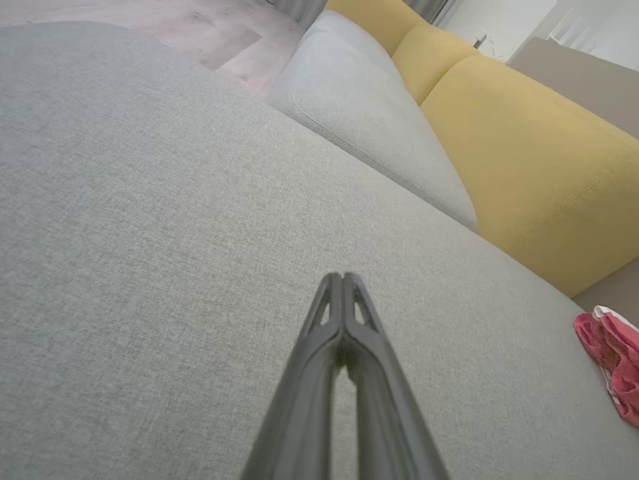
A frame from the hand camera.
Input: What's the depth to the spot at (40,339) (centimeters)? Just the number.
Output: 14.8
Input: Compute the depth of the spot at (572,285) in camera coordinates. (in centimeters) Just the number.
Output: 79.3
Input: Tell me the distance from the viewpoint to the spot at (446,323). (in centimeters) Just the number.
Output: 30.1
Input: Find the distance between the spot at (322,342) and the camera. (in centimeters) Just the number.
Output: 7.5
